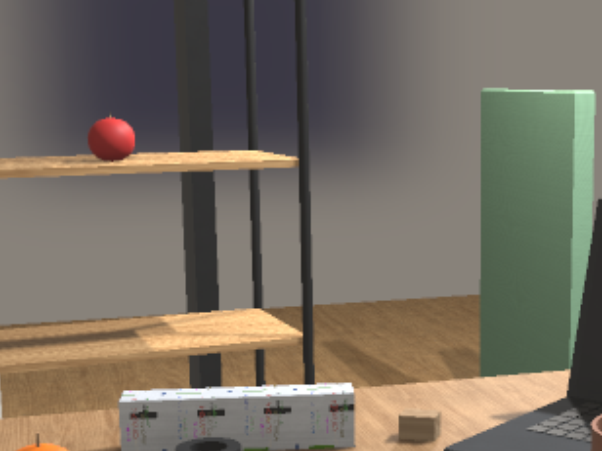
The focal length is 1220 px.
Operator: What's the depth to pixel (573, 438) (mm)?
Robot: 1034 mm
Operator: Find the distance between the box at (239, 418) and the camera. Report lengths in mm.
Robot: 1064 mm
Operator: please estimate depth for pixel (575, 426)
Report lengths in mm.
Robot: 1068 mm
